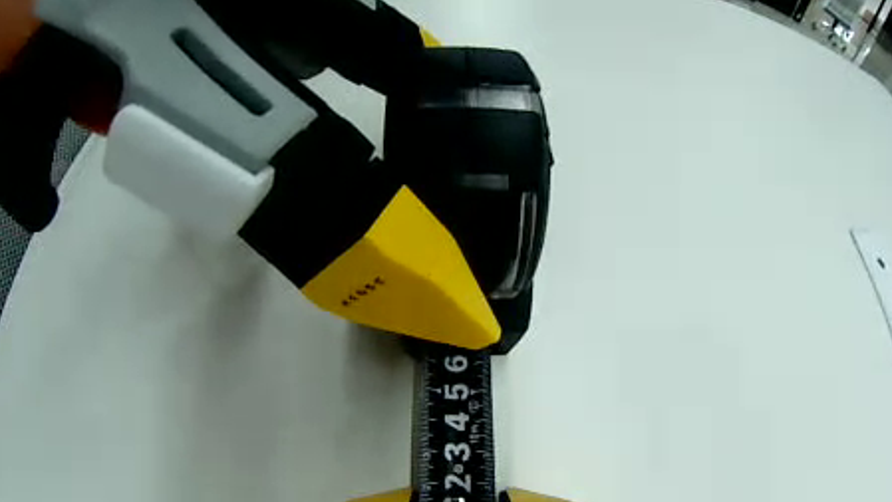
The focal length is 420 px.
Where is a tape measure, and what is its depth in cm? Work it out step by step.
Pixel: (453, 457)
Edges: (414, 449), (494, 447)
Span in the image = √((494 - 414)² + (449 - 447)²) = 80 px
Physical span ≈ 2.3 cm
Distance from the camera = focal length · physical span / span in the image = 420 · 2.3 / 80 = 12.1 cm
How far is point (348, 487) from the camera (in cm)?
12.6
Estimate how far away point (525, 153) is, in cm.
9.6
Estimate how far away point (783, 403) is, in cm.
14.4
